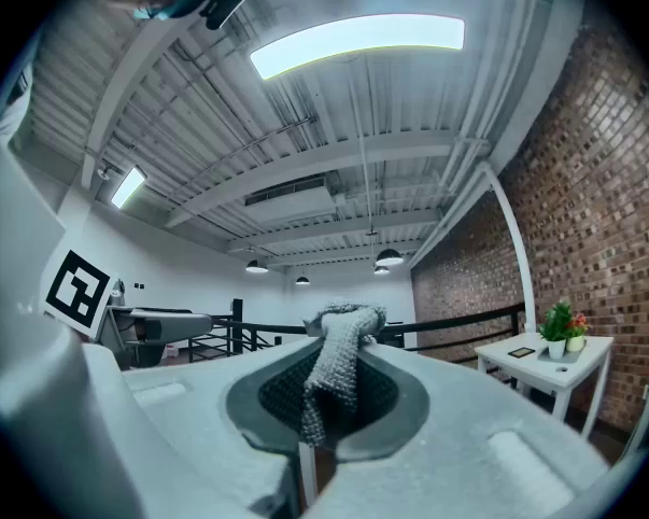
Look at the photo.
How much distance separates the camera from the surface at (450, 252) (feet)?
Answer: 9.3 ft
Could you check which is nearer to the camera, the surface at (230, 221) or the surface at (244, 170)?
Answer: The surface at (244, 170)
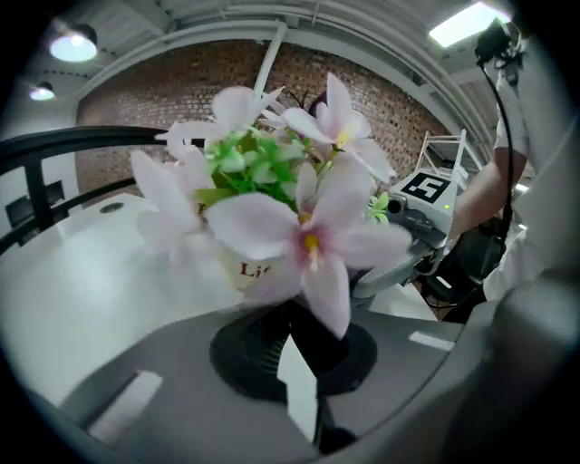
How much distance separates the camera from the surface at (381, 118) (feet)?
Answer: 4.0 ft
